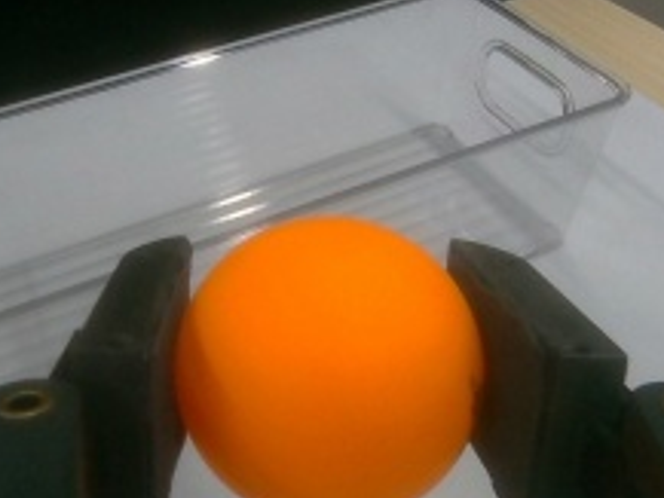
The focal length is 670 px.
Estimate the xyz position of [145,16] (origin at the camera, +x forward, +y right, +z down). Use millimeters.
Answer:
(1131, -326, -408)

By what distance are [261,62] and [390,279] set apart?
212mm

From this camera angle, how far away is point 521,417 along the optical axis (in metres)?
0.073

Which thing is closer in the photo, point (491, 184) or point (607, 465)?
point (607, 465)

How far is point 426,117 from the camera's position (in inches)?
13.23

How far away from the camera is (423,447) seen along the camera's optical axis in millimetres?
69

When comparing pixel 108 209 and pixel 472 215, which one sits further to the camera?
pixel 108 209

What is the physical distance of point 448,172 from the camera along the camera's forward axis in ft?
0.700

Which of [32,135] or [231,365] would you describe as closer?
[231,365]

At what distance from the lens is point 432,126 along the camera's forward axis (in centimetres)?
33.9

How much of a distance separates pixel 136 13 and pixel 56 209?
96.5 centimetres

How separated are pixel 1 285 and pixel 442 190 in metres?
0.180

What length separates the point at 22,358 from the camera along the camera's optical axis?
0.180 m

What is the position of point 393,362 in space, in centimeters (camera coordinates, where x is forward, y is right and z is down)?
(6.8, 0.6, 1.1)

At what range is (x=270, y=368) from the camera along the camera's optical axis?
0.066m

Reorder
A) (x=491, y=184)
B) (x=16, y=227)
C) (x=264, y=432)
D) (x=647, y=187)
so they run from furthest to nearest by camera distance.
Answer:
(x=647, y=187) → (x=16, y=227) → (x=491, y=184) → (x=264, y=432)

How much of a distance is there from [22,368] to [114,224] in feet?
0.358

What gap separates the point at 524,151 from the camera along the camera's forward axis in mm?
226

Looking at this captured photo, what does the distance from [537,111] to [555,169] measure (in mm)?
50

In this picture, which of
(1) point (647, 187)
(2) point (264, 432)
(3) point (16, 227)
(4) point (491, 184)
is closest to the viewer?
(2) point (264, 432)

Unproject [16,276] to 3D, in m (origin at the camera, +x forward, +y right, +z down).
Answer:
(0.265, -0.132, 0.012)

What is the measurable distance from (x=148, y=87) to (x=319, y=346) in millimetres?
205

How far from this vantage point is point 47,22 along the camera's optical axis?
40.83 inches
